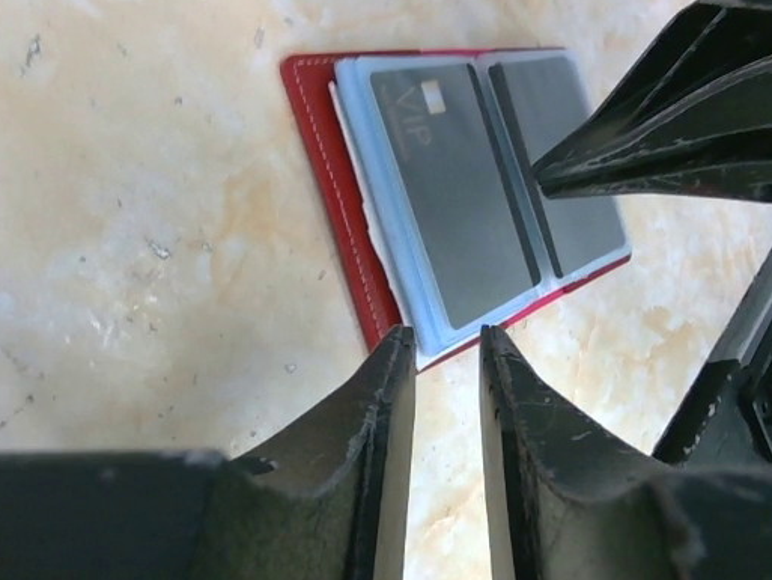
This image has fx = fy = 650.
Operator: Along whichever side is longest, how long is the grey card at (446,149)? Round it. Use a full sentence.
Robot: Judging from the image, the grey card at (446,149) is about 0.08 meters long.
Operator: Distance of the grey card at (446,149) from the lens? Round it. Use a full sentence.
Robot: The distance from the camera to the grey card at (446,149) is 0.22 meters.
